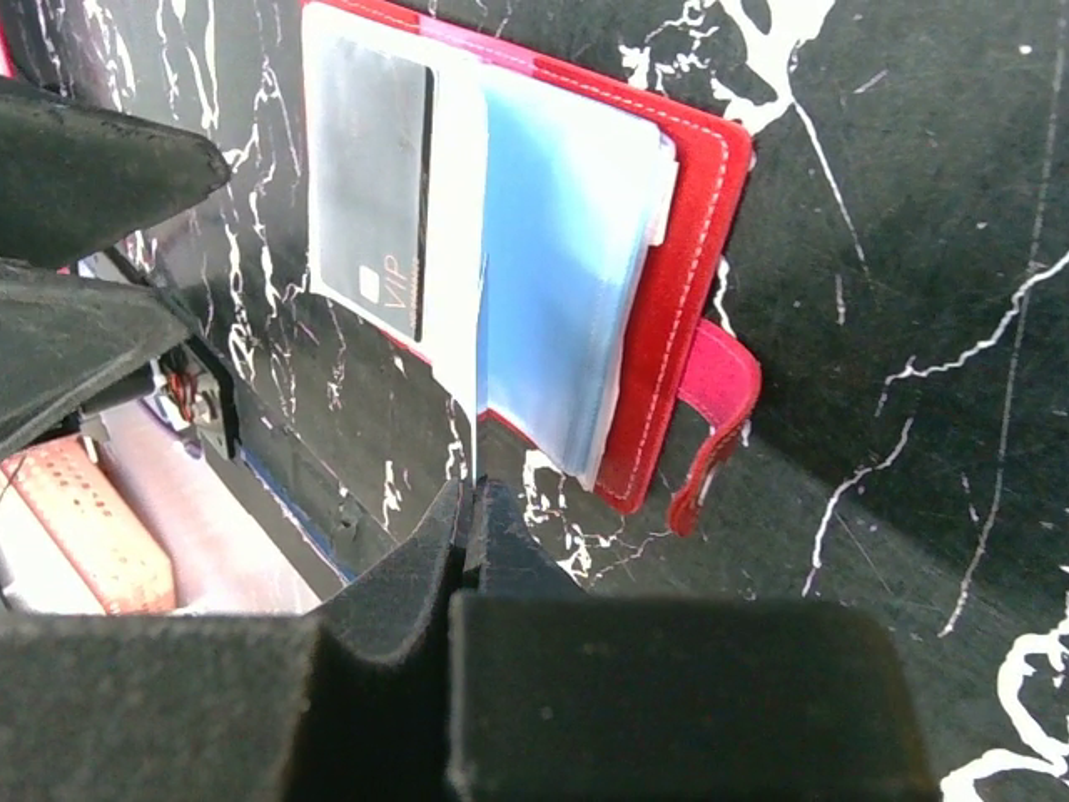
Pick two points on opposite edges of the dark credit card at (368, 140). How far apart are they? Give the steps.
Real size ≈ 8.1 cm
Opposite edges: (360, 303), (373, 51)
Size in the image = √((373 - 360)² + (303 - 51)²) = 252 px
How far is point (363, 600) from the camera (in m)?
0.08
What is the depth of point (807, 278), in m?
0.14
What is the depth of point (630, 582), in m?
0.21
